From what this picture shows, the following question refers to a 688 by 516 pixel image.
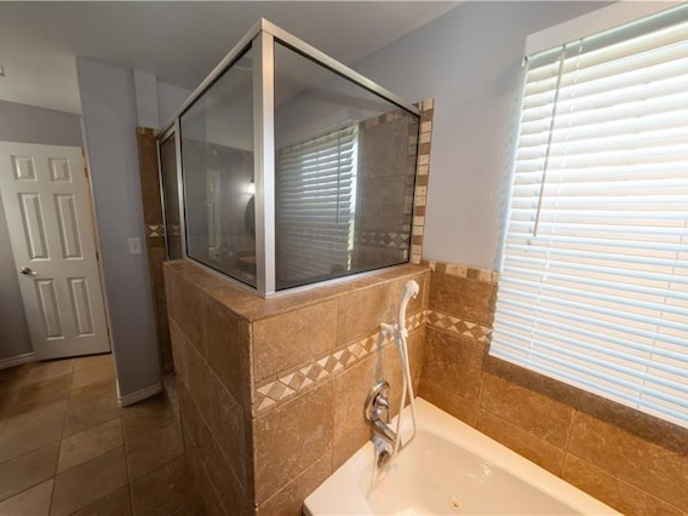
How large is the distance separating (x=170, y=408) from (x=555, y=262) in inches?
93.1

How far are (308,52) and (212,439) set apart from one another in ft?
4.47

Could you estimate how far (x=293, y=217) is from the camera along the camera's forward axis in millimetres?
1111

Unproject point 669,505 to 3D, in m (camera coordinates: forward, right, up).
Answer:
(0.85, 0.96, -0.74)

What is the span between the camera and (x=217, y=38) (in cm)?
131

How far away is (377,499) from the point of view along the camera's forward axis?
42.7 inches

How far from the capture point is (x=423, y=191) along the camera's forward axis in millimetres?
1290

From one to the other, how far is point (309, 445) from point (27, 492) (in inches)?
61.8

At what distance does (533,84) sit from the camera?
0.96 m

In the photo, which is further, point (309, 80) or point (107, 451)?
point (107, 451)

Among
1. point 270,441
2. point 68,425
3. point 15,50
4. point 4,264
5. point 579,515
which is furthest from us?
point 4,264

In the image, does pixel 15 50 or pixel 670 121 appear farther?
pixel 15 50

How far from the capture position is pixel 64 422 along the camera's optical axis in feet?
5.10

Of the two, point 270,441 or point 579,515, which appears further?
point 579,515

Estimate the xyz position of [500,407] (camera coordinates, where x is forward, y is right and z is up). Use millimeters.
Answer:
(1118, 632, -614)

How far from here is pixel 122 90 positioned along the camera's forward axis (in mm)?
1547

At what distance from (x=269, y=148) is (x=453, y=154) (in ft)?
2.73

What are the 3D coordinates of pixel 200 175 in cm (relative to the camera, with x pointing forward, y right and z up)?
(129, -75, 42)

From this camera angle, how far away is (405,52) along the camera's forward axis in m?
1.32

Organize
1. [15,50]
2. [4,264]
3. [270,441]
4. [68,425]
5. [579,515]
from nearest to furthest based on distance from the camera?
[270,441]
[579,515]
[15,50]
[68,425]
[4,264]

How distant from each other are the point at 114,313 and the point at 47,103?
1.82m

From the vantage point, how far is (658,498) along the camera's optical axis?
86 cm

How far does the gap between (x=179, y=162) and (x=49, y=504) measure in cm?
176
